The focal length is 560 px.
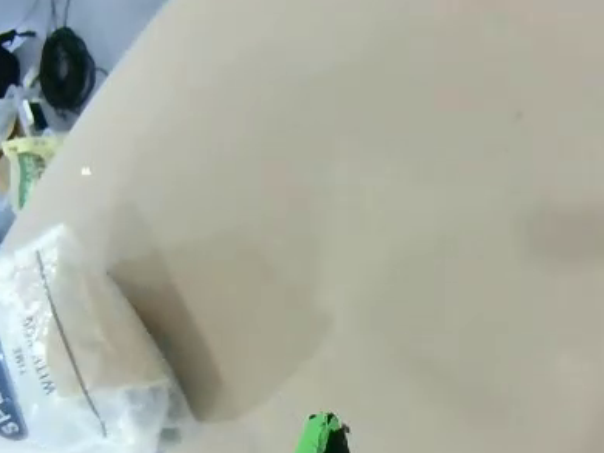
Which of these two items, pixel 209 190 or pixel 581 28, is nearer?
pixel 581 28

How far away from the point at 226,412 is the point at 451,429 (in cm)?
22.1

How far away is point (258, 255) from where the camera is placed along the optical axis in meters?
0.490

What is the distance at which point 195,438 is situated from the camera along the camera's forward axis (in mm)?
550

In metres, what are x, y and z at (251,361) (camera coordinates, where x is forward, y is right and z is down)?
(0.504, -0.048, 0.123)

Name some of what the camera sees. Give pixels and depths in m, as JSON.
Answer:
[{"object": "bag", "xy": [20, 382], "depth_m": 0.464}]

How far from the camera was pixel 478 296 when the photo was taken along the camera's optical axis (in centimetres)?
41.4

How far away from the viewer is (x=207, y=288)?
0.516m

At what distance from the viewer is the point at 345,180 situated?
0.451m

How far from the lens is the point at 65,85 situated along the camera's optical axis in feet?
5.856

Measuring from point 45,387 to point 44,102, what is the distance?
1.678 meters

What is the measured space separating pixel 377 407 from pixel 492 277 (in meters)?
0.150

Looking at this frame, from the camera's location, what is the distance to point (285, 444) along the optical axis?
0.504 m

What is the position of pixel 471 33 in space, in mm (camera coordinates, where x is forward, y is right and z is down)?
(399, 127, -151)

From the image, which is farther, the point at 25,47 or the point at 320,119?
the point at 25,47

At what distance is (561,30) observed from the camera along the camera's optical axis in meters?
0.370

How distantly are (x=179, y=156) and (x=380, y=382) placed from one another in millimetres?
275

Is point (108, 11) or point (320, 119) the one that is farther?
point (108, 11)
